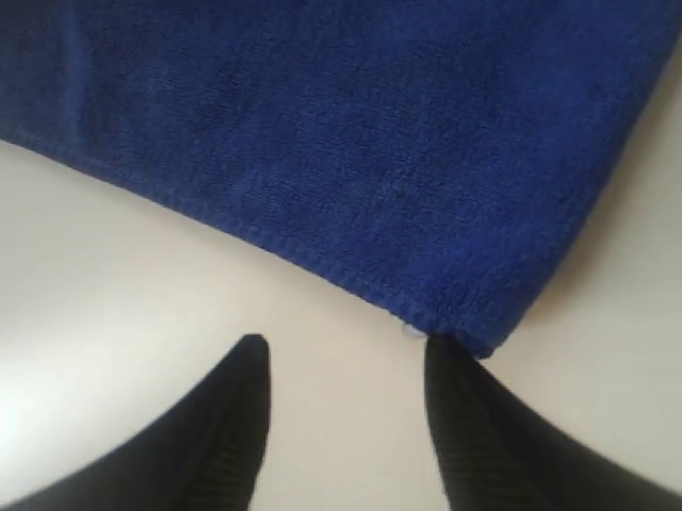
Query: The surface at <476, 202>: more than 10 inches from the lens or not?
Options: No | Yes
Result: No
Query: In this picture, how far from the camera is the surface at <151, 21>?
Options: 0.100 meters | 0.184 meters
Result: 0.184 meters
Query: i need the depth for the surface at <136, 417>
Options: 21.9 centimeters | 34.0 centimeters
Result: 21.9 centimeters
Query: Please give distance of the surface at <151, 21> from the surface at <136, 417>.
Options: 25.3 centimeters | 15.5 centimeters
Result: 15.5 centimeters
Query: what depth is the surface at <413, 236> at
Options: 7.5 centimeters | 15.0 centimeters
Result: 15.0 centimeters
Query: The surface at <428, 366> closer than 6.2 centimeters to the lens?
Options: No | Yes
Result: No
